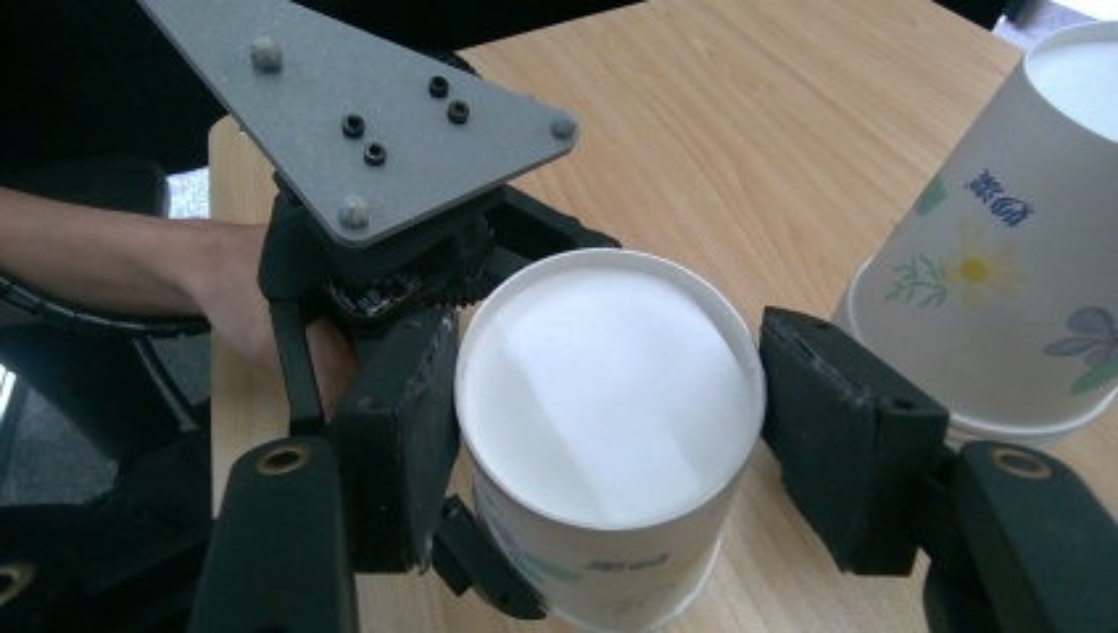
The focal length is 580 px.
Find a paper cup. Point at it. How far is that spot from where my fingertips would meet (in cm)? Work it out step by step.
Where the fingertips would meet: pixel (603, 349), depth: about 11.2 cm
Paper cup: pixel (610, 375), depth: about 8.9 cm
Forward = object depth - fingertip depth = 8.9 - 11.2 = -2.3 cm
Right of the fingertips: about -0.1 cm
Down from the fingertips: about 0.3 cm
Total distance = sqrt(forward^2 + right^2 + down^2) = sqrt((-2.3)^2 + (-0.1)^2 + 0.3^2) = 2.3 cm
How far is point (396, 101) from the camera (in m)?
0.115
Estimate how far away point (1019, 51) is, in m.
0.428
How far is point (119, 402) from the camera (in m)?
0.427
